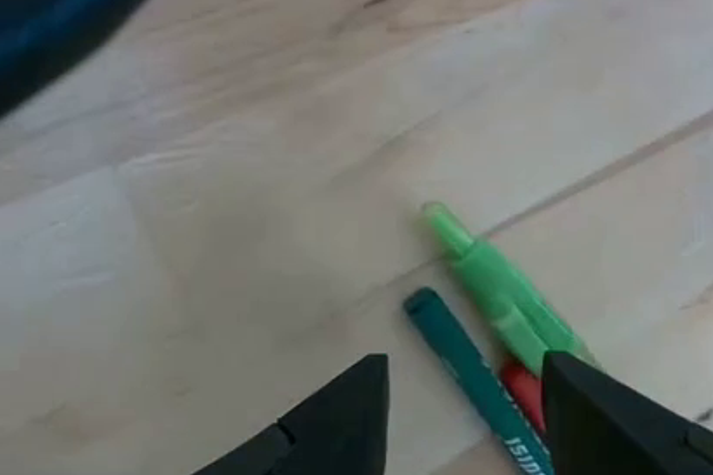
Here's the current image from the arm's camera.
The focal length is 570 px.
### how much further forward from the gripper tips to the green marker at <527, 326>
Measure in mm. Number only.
19

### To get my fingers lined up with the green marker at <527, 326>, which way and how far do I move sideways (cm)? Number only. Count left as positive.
-1.4

